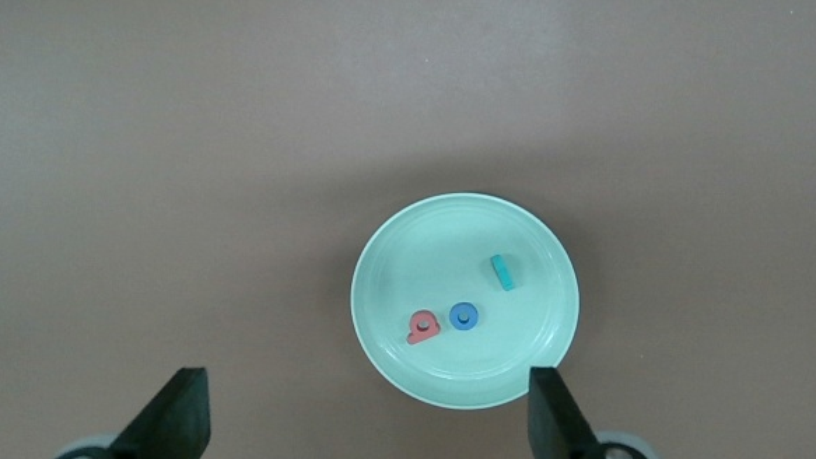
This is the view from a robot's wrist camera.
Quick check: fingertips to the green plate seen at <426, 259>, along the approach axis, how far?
roughly 32.4 cm
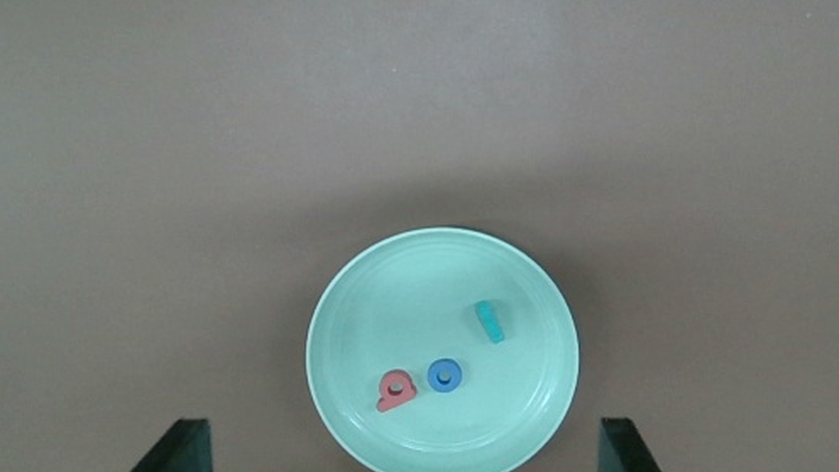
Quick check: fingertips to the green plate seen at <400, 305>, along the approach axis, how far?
roughly 32.4 cm
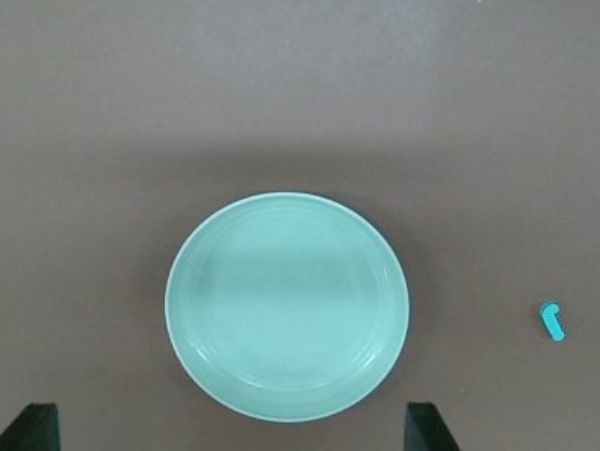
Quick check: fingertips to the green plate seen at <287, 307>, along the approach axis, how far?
roughly 32.9 cm
